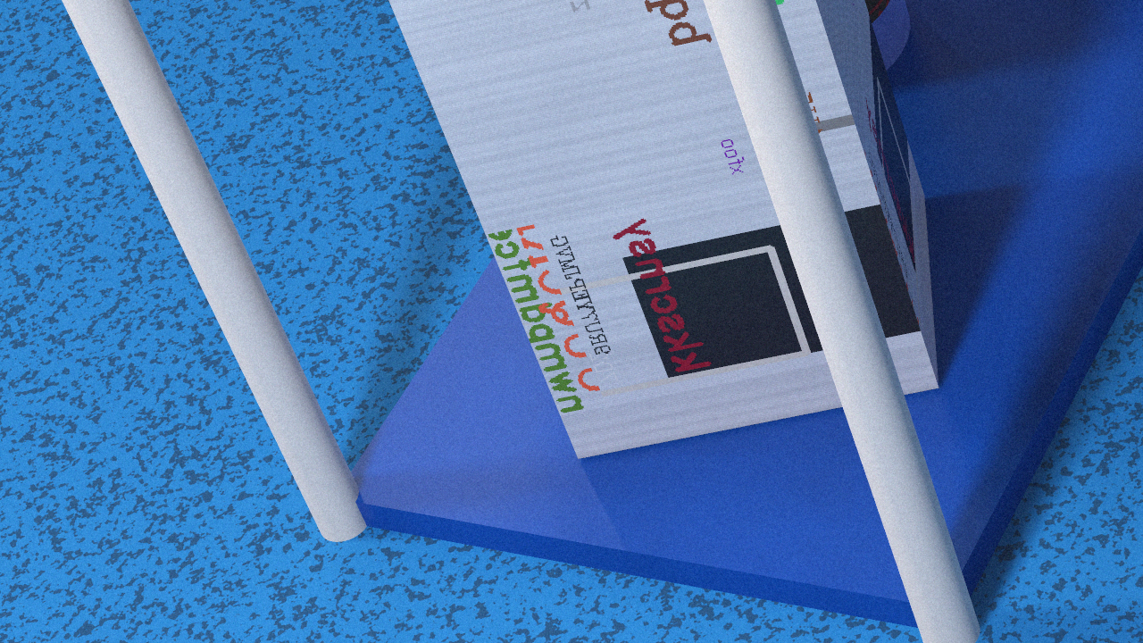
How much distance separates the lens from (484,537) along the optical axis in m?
0.833

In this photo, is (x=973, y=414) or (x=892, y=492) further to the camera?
(x=973, y=414)

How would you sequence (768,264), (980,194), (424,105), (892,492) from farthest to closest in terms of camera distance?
1. (424,105)
2. (980,194)
3. (768,264)
4. (892,492)

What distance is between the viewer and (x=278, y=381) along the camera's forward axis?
2.685ft

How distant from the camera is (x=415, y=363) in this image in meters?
0.889

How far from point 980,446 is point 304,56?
10.39 inches

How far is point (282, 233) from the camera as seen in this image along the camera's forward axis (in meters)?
0.939

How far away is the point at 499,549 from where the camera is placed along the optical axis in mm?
834

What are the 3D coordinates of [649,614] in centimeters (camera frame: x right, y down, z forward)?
(1.7, 6.3, 80.7)

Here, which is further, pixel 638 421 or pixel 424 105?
pixel 424 105

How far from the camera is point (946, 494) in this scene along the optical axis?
795mm

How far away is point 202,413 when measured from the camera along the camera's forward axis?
89.8 centimetres

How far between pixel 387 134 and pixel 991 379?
8.08 inches

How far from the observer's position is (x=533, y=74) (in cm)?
76.1

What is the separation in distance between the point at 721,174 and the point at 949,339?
3.18 inches

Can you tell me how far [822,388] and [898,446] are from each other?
0.283 ft

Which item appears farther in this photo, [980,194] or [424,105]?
[424,105]

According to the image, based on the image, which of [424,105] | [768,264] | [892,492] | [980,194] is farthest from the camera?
[424,105]

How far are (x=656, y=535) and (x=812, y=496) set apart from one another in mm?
35

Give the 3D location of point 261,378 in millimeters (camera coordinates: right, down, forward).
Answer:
(-67, 12, 817)

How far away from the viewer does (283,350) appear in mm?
816

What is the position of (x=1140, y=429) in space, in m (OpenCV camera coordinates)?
(0.122, 0.023, 0.804)

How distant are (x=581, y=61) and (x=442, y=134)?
0.636 feet
